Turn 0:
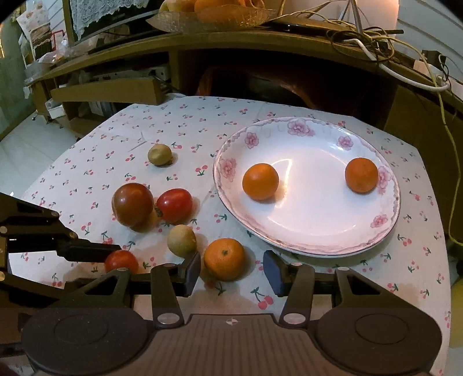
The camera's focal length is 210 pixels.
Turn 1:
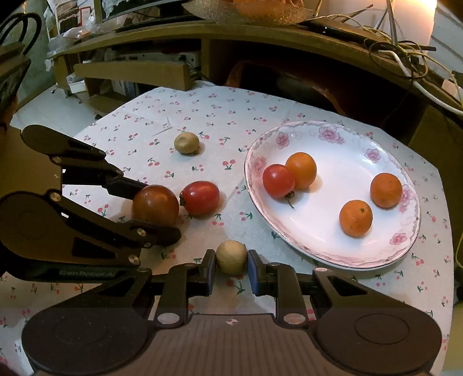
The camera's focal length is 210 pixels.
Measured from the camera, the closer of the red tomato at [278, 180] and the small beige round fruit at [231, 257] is the small beige round fruit.
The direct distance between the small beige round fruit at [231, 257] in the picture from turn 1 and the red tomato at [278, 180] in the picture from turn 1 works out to 0.079 metres.
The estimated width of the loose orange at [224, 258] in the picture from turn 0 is 0.031 metres.
